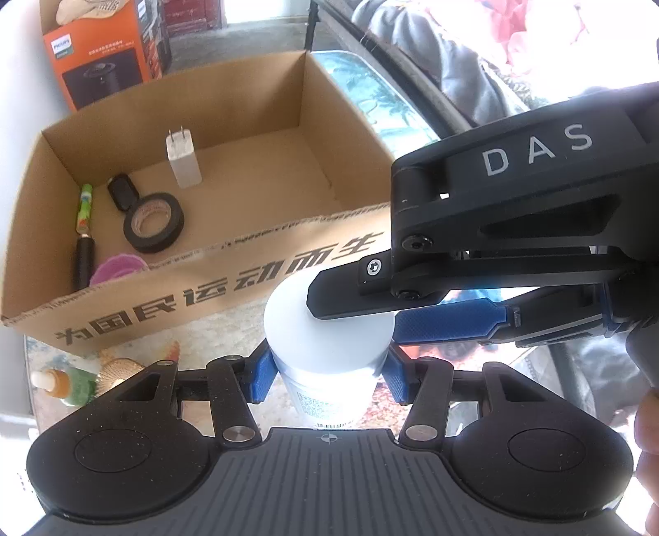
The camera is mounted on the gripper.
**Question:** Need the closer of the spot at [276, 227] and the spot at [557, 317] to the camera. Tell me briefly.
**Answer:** Looks like the spot at [557, 317].

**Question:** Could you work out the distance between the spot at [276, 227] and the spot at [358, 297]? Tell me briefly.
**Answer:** 3.4 inches or so.

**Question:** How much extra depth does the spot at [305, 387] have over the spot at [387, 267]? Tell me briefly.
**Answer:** It's 1.3 inches deeper.

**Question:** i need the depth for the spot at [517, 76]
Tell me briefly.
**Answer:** Depth: 15.4 inches.

